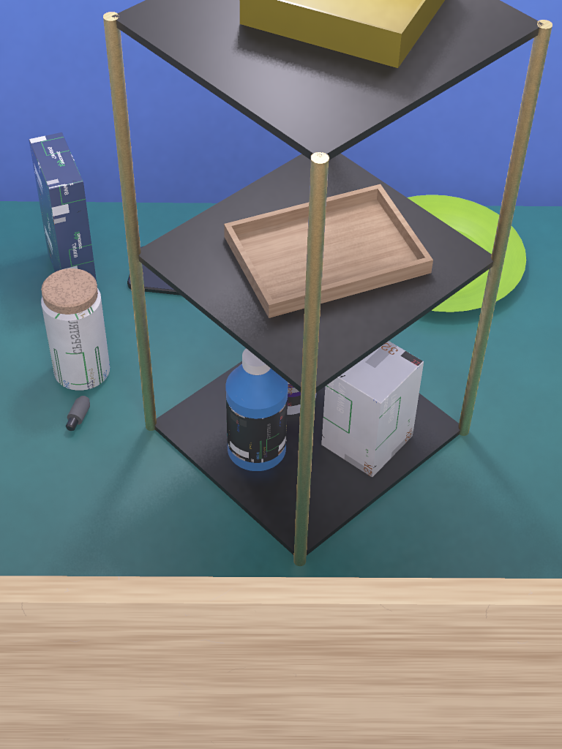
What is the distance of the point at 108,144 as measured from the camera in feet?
6.24

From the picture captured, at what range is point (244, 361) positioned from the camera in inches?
49.95

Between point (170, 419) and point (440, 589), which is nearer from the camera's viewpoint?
point (440, 589)

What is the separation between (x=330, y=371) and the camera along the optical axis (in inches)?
43.95

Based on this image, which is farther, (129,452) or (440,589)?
(129,452)

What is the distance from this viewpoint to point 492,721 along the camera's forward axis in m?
0.94

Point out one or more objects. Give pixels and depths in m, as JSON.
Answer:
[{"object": "box", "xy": [372, 408], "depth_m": 1.284}, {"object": "jar", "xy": [75, 328], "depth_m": 1.366}]

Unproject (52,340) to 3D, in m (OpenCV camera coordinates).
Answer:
(-0.254, -0.038, 1.392)

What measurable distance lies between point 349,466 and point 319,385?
28.6 centimetres

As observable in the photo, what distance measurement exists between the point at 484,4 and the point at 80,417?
0.64 m

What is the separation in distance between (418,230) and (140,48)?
27.83 inches

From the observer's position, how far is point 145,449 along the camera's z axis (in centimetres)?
139.4

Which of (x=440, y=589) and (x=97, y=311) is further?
(x=97, y=311)

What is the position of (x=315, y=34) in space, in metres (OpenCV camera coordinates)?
(0.027, -0.268, 0.989)

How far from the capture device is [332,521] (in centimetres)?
132.4

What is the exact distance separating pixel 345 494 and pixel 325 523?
0.04 m

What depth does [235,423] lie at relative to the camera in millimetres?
1319

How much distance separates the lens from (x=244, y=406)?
128.9cm
